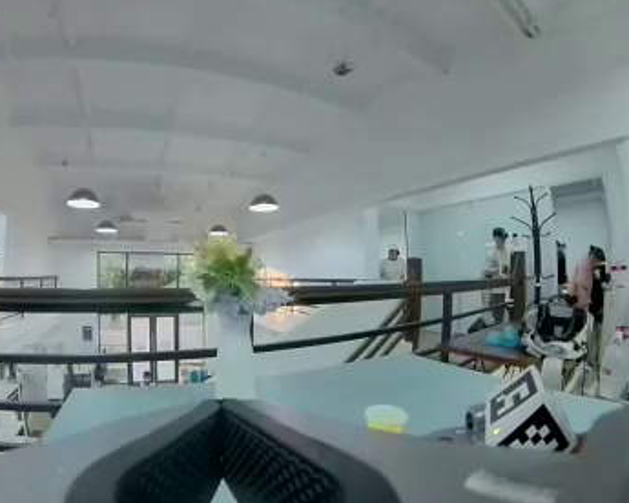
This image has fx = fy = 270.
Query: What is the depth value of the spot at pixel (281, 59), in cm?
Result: Approximately 312.1cm
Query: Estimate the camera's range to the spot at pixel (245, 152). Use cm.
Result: Approximately 497.3cm
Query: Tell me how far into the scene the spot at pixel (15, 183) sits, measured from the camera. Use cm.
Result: Approximately 290.5cm
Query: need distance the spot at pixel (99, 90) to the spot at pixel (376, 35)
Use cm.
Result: Approximately 357.3cm
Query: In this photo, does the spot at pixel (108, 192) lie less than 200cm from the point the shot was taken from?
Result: No
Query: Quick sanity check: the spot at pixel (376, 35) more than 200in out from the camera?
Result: No
